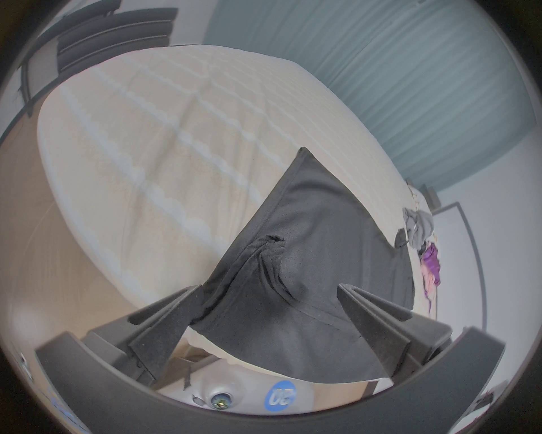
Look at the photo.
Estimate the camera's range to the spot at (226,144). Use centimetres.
Roughly 17.7 centimetres from the viewpoint.

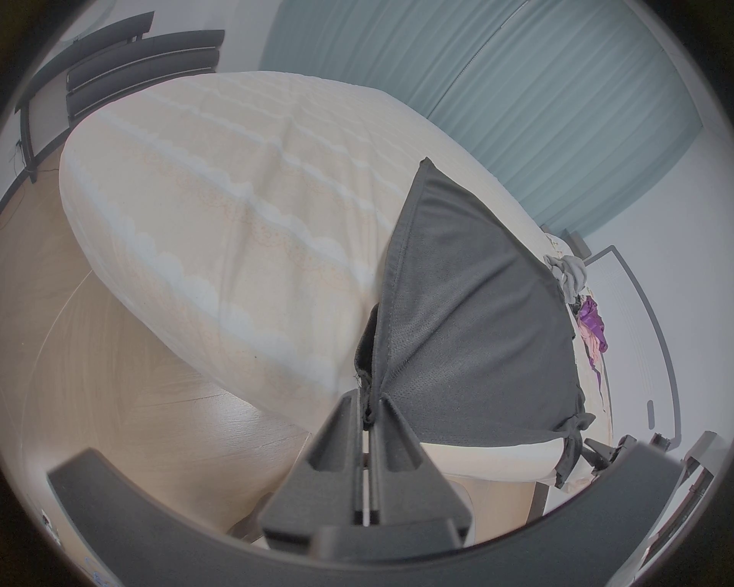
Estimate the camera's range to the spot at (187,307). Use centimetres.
Roughly 9.2 centimetres from the viewpoint.

